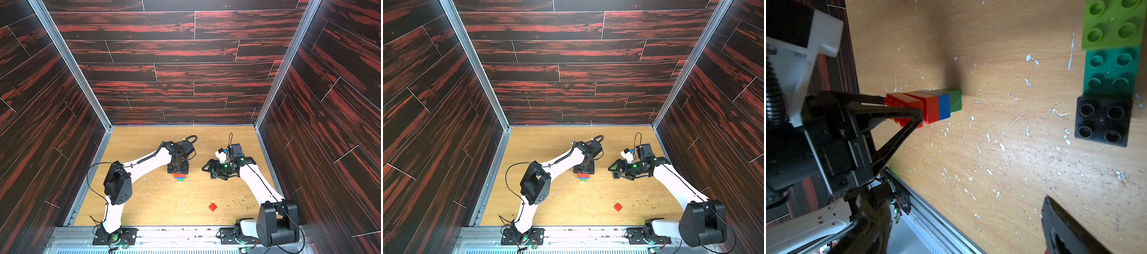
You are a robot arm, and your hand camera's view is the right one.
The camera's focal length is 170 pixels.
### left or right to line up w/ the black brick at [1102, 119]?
right

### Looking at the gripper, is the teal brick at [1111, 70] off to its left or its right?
right

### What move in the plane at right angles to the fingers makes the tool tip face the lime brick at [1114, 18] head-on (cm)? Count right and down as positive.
(9.6, -8.8)

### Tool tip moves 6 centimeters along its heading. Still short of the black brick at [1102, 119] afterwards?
no

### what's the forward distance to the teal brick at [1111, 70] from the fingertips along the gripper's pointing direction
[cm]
6.5

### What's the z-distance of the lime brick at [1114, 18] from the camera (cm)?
10.9

